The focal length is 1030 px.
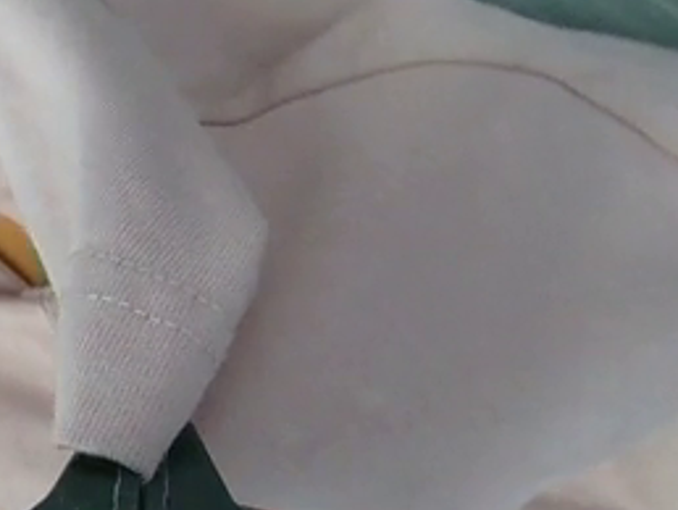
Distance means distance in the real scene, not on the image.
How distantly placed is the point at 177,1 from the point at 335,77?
0.05 meters

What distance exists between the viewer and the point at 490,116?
0.883ft

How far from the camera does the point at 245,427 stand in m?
0.24

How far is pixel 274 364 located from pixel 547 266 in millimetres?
72

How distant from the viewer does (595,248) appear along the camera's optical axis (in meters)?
0.27

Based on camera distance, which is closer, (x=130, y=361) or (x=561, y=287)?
(x=130, y=361)

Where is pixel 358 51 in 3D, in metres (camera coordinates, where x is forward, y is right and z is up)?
(0.273, 0.004, 0.052)

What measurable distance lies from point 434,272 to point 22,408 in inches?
4.88

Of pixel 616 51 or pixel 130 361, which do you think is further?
pixel 616 51

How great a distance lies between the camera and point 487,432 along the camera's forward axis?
26.2 cm

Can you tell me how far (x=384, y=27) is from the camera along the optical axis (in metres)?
0.27

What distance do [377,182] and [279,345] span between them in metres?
0.05

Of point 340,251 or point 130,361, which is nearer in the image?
point 130,361

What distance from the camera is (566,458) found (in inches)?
10.48

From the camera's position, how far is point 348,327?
10.23 inches

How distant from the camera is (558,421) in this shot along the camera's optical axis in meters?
0.27

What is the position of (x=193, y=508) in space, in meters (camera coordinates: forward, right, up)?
(0.101, -0.015, -0.025)

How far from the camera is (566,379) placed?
0.27 metres

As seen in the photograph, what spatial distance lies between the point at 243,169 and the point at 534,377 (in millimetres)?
90

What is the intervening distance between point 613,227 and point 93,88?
5.82 inches

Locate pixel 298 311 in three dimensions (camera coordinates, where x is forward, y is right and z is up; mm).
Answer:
(258, -11, -14)
